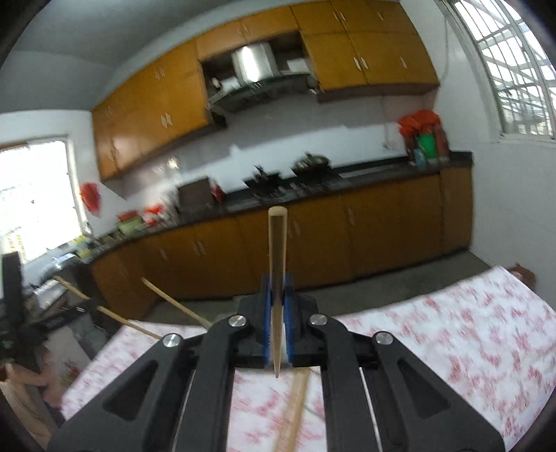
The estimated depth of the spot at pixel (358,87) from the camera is 134 cm.
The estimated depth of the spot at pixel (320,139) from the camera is 180 cm.
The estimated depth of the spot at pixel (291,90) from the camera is 154 cm.
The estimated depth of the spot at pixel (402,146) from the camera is 168 cm.
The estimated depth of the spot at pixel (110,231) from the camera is 198 cm.
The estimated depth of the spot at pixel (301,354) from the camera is 7 cm.
